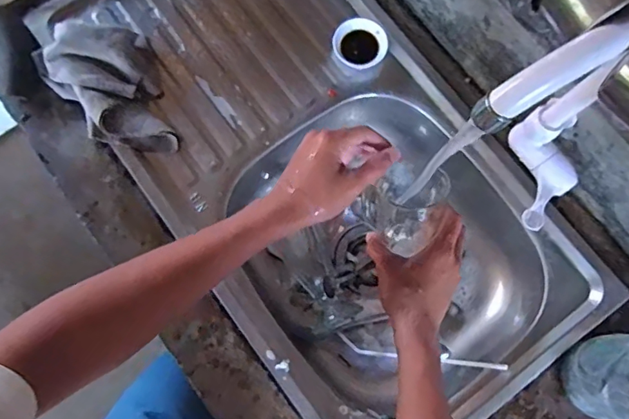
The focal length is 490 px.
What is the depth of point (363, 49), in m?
0.648
